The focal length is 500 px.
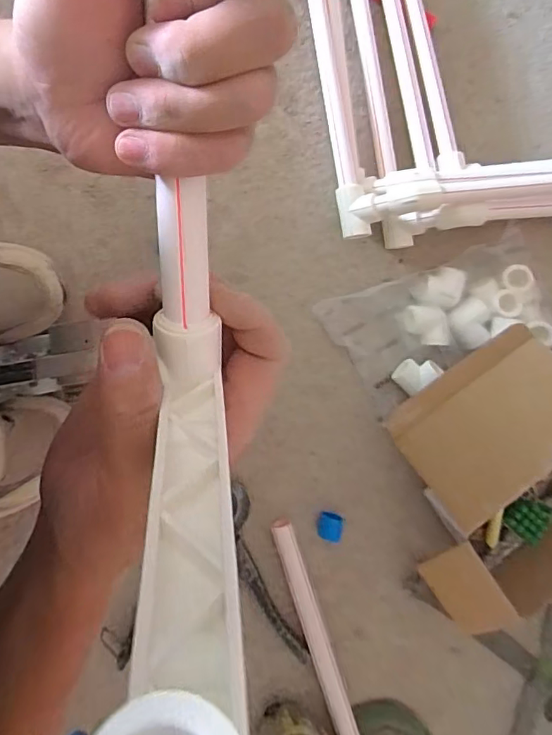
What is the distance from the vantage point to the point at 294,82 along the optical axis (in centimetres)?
53.3

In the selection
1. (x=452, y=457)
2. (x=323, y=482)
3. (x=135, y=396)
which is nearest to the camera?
(x=135, y=396)

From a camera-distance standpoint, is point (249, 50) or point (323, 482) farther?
point (323, 482)

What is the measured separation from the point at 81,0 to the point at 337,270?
1.494 ft

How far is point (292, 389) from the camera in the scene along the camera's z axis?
572 millimetres

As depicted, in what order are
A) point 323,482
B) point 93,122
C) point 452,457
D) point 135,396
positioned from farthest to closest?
point 323,482 → point 452,457 → point 135,396 → point 93,122

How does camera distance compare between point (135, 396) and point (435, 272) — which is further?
point (435, 272)

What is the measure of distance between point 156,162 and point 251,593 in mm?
494

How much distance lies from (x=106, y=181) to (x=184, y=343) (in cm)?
39.8

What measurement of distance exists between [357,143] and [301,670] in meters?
0.546

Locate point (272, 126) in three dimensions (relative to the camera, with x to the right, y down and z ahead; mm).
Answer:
(-5, -285, 531)

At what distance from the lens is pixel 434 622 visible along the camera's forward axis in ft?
1.993

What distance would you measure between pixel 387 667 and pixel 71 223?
54.6 centimetres

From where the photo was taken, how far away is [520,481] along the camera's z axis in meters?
0.500

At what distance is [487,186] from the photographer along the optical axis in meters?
0.493

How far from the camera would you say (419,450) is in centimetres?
53.1

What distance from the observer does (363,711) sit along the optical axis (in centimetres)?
61.2

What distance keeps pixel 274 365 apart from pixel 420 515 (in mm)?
402

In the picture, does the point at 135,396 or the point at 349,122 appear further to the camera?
the point at 349,122

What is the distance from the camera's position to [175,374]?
0.705ft

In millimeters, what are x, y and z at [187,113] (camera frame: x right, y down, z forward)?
(-30, -84, 145)

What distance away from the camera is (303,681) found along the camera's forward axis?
59.6 centimetres

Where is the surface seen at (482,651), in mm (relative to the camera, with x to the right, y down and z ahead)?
(187, 247, 615)
